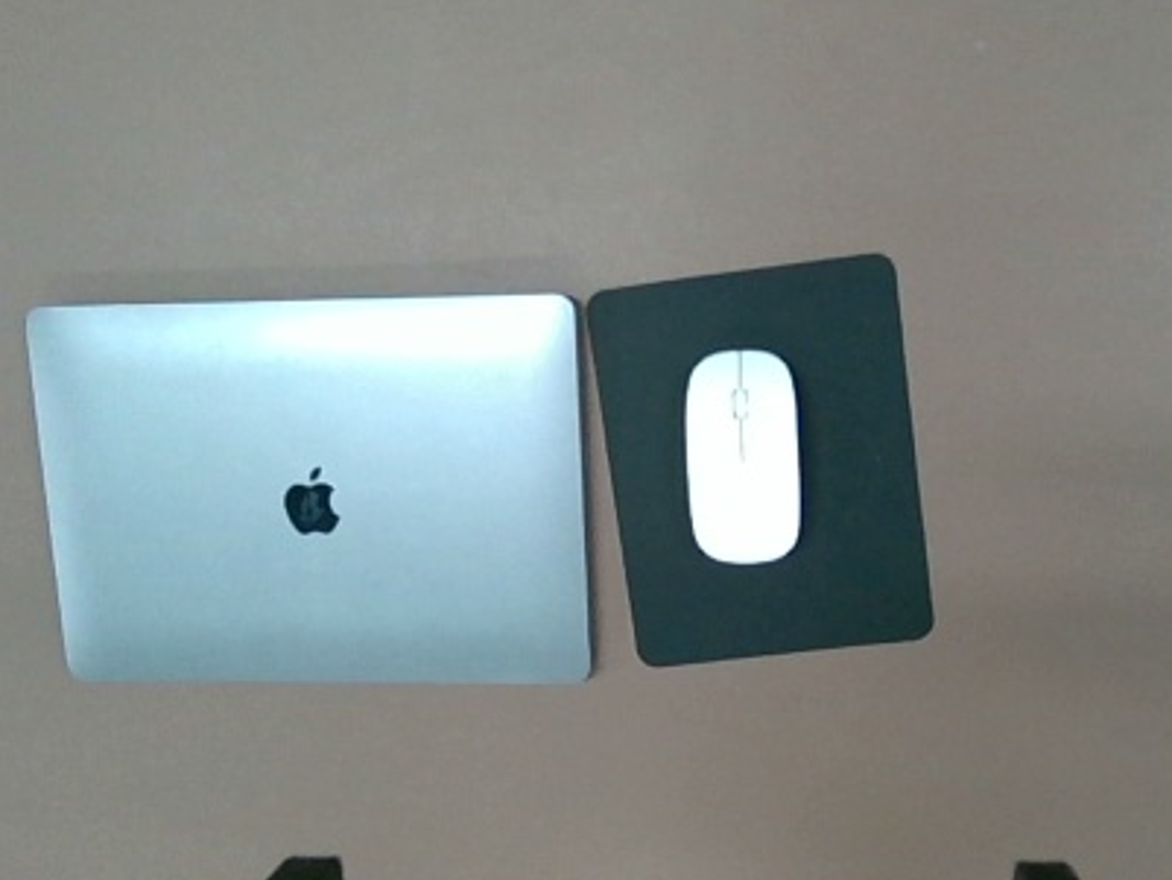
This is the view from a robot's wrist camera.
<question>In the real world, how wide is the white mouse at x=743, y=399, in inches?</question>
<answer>2.2in.</answer>
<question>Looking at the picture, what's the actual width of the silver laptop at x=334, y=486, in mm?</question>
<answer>210mm.</answer>
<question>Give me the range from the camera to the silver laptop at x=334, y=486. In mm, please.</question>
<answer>617mm.</answer>
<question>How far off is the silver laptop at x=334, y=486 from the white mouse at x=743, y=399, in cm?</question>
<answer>23.0cm.</answer>
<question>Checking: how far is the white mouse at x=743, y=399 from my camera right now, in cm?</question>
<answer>58.5cm.</answer>
